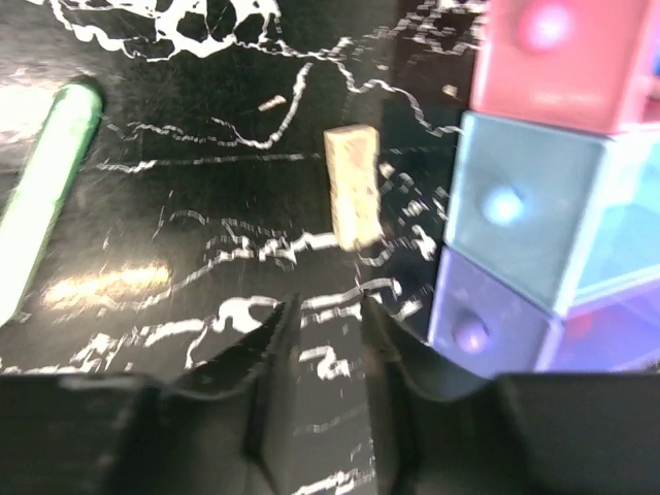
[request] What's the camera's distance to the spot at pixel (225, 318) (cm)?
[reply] About 19.5 centimetres
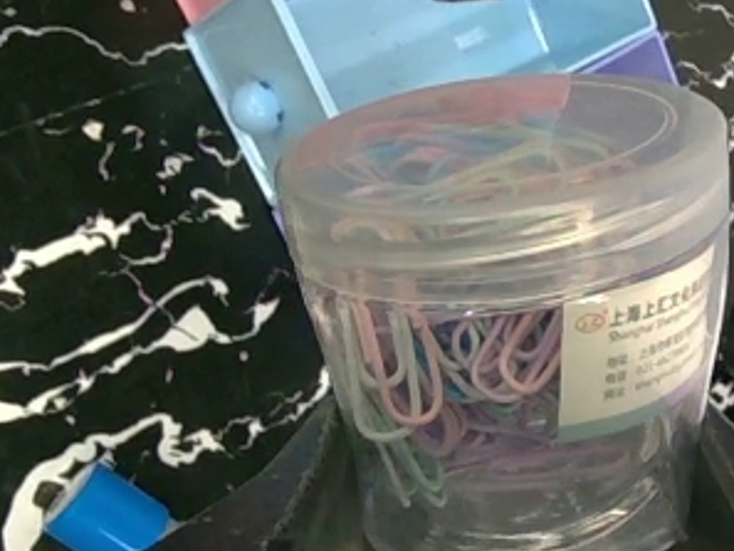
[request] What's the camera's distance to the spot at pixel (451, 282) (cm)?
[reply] About 10.4 centimetres
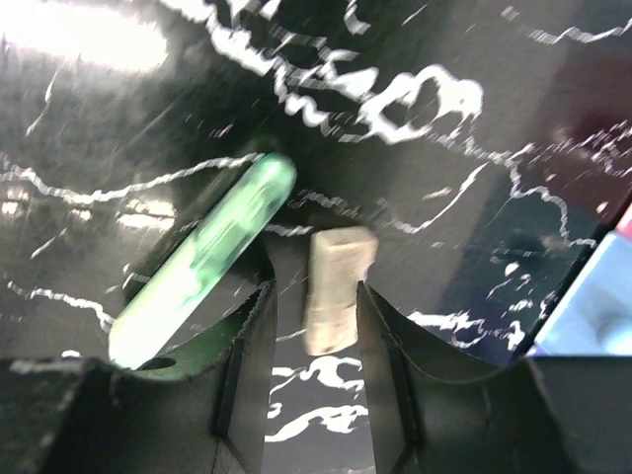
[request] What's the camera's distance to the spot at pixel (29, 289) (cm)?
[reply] About 12.9 centimetres
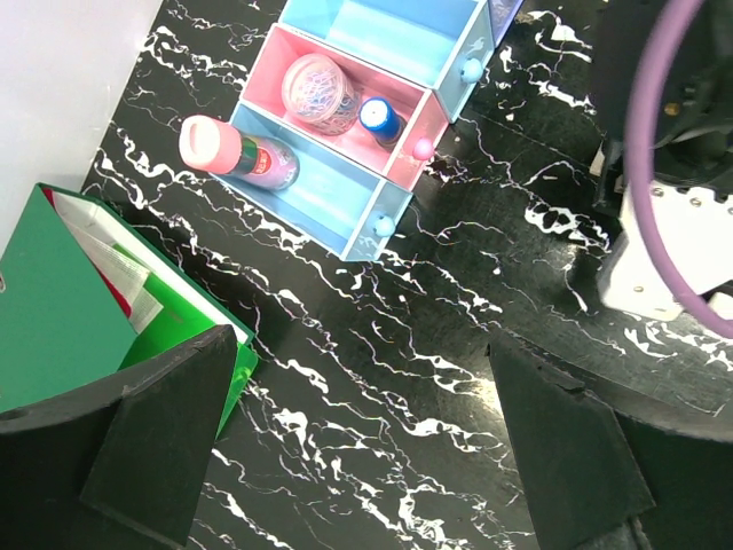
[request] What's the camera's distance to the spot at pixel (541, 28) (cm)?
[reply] About 38.6 centimetres
